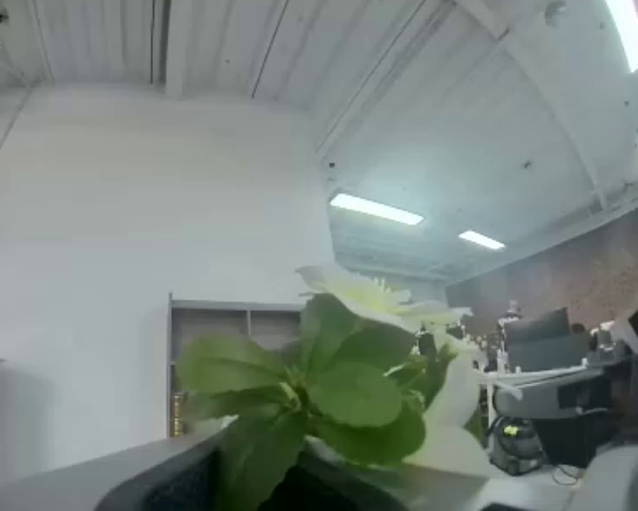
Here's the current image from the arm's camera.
- Compute the depth of point <366, 172> in camera coordinates. Reply in plain English.
- Roughly 2.82 m.
- Relative to the camera, is point <105, 100> nearer than point <443, 280>? Return a boolean.
- True
- What's the z-distance of point <93, 138> from the camera? Reply in plain English.
- Depth: 0.99 m.
